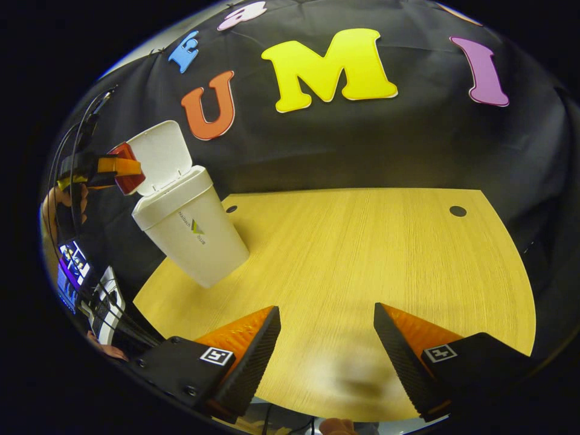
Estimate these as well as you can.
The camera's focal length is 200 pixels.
Q1. How far from the camera would you say pixel (412, 227) is (cm)? Round it.
A1. 41

Q2. Can you measure pixel (412, 227) to pixel (383, 209) (cm)? Round it.
A2. 11

Q3. Would you say pixel (457, 330) or pixel (300, 135) is farther from the camera?
A3. pixel (300, 135)

